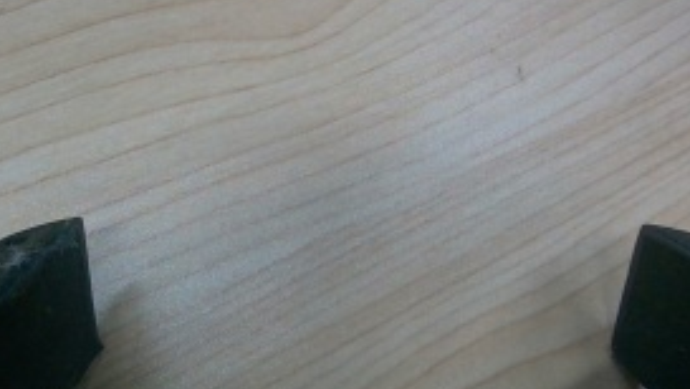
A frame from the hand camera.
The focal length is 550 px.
(1) i need the depth for the point at [395, 281]
Give it in centimeters.
Solution: The estimated depth of the point at [395, 281] from the camera is 10.2 cm.
(2) Tell me how far into the scene the point at [562, 64] sits, measured from the camera. Give it in centimeters.
Solution: The range from the camera to the point at [562, 64] is 12.9 cm.
(3) Tell me the distance from the camera to the point at [314, 377]. Give it in centimeters.
Solution: The picture puts the point at [314, 377] at a depth of 9.2 cm.
(4) What's the 3D distance the point at [314, 377] to the point at [241, 178]? Give it in centimeters.
Solution: The distance of the point at [314, 377] from the point at [241, 178] is about 4.2 cm.
(5) Along the viewing direction, how far away is the point at [284, 117]? Give it in centimeters.
Solution: Measured from the camera, the point at [284, 117] is 11.8 cm away.
